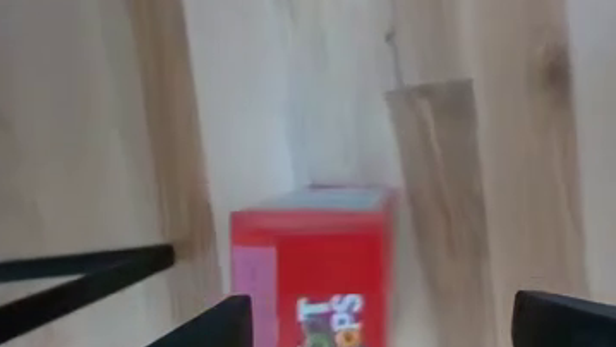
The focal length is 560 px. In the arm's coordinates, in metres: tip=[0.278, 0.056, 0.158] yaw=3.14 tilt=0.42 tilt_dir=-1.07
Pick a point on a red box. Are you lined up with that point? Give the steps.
Red box: at (311, 237)
Going straight down, the gripper lands at: (399, 296)
Offset right in the image ≈ -0.022 m
Offset up in the image ≈ 0.016 m
Image right, in the arm's axes = (cos(yaw), sin(yaw)) = (cos(3.14), sin(3.14)) = (-1.000, 0.002)
Image up, in the arm's axes = (-sin(yaw), cos(yaw)) = (-0.002, -1.000)
Move = offset right × image right + offset up × image up = -0.022 × (-1.000, 0.002) + 0.016 × (-0.002, -1.000) = (0.022, -0.016) m
Goal = tip + move = (0.278, 0.056) + (0.022, -0.016) = (0.300, 0.040) m
Distance to move = √(0.022² + (-0.016)²) = 0.027 m
Lined up (within 0.02 m)? 0.027 ≥ 0.02, so no
